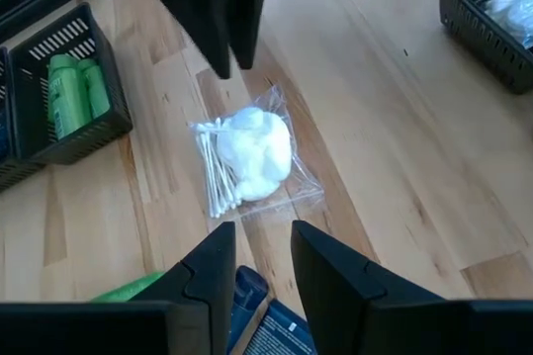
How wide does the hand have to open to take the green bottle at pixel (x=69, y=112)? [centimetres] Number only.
3.8
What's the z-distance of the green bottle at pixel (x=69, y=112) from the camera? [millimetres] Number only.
313
